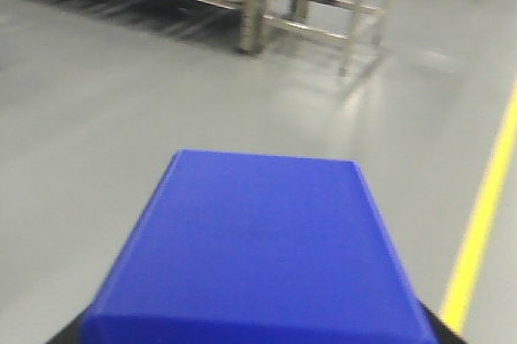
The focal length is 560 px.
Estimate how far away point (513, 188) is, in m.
2.093
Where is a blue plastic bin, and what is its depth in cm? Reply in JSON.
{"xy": [260, 250], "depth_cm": 9.4}
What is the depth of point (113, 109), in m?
2.297
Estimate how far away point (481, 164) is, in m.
2.220
